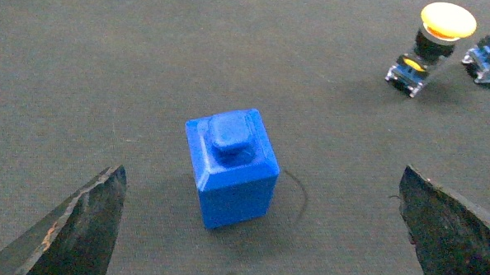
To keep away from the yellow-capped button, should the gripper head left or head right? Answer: Left.
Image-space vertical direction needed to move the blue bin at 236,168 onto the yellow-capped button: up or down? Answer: Up.
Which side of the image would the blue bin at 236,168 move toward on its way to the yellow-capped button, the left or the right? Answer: Right.
